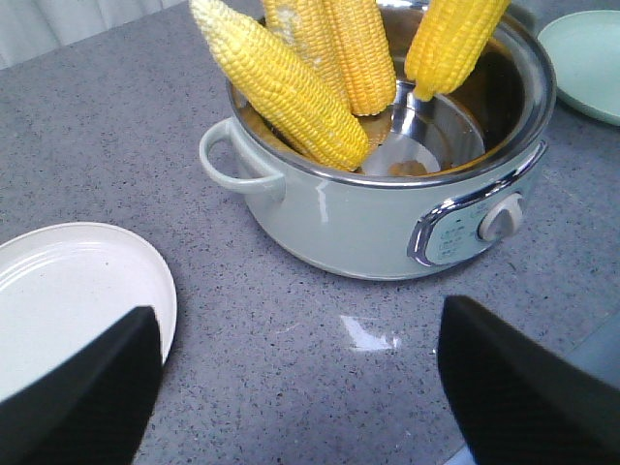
Work out how far the surface at (x=406, y=267) is from the camera's viewpoint. Report lengths in millimetres. Use a full sentence.
In camera coordinates, the surface at (x=406, y=267) has a depth of 353 millimetres.
what is distance between the surface at (x=438, y=101) and the surface at (x=531, y=430)
Report lengths in millimetres. Use a full sentence.
The actual distance between the surface at (x=438, y=101) and the surface at (x=531, y=430) is close to 406 millimetres.
Looking at this photo, what's the depth of the surface at (x=63, y=281)? Report lengths in millimetres. Use a full sentence.
From the viewpoint of this photo, the surface at (x=63, y=281) is 413 millimetres away.
How much distance separates the camera from the surface at (x=531, y=430)? Report lengths in millimetres. Use a full sentence.
The surface at (x=531, y=430) has a depth from the camera of 78 millimetres.
Is the surface at (x=170, y=441) further away from the camera than the surface at (x=62, y=198)?
No.
